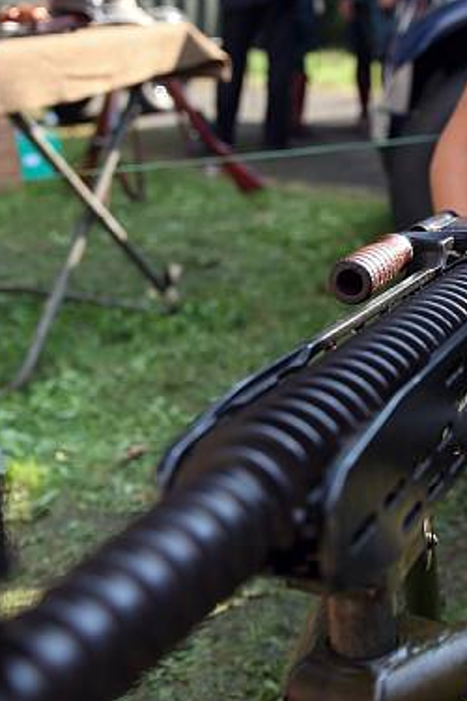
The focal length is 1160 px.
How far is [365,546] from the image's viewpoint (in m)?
1.04

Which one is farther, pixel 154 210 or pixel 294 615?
pixel 154 210

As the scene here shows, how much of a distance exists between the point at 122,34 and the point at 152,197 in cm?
326

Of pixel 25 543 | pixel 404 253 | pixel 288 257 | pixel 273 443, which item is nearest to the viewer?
pixel 273 443

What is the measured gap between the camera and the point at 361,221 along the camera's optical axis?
6.63 metres

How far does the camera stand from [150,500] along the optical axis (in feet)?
11.3

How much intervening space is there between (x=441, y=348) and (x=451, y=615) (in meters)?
1.61

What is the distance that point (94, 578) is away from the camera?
0.85 metres

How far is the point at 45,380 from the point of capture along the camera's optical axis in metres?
4.45

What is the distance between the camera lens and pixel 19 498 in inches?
139

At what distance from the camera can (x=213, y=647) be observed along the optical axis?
2.68 metres

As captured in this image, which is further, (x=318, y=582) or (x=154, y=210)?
(x=154, y=210)

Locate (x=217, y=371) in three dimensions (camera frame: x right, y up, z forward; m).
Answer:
(-0.06, -0.08, 4.41)

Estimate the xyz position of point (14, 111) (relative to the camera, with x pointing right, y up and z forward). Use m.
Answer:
(-0.75, 0.82, 4.04)

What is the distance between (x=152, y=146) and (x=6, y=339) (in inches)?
250

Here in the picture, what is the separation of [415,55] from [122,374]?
5.68 feet

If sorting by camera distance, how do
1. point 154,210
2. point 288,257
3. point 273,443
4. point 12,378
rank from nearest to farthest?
point 273,443, point 12,378, point 288,257, point 154,210

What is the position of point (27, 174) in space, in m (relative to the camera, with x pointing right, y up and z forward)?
(-1.34, 1.15, 7.69)

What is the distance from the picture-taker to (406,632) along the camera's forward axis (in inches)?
49.6

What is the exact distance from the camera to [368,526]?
1.05 meters

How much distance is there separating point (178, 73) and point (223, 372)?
1484mm

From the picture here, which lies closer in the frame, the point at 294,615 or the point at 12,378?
the point at 294,615

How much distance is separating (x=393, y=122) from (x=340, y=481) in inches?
168
